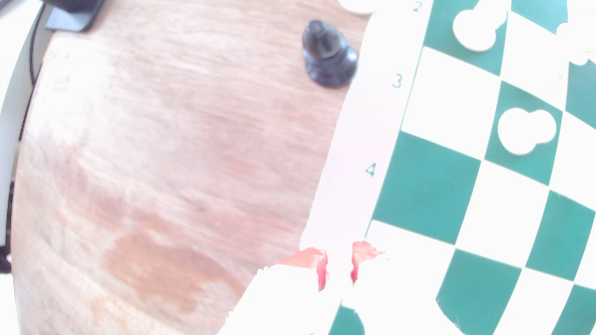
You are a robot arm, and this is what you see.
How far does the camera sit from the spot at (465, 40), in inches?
5.5
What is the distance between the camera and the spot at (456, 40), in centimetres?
14.1
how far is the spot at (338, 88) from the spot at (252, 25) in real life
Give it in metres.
0.047
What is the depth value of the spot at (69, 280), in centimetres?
16.4
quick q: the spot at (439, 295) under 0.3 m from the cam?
yes
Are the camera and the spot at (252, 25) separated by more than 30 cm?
no
